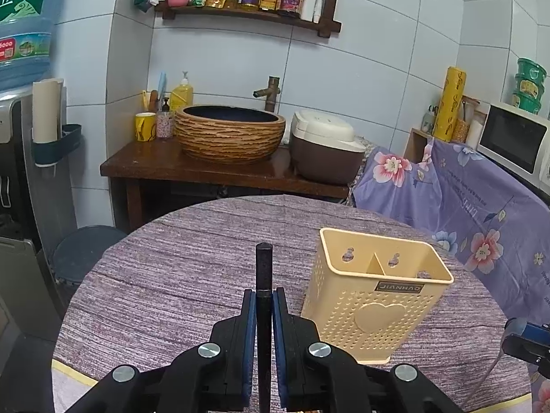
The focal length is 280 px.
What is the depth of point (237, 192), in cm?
101.6
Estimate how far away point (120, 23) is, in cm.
61.3
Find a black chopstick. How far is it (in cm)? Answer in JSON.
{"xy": [264, 357], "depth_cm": 11.9}
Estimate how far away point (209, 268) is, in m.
0.43
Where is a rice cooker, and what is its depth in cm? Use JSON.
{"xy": [325, 149], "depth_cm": 75.1}
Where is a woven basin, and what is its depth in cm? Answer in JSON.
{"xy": [230, 133], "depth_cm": 76.4}
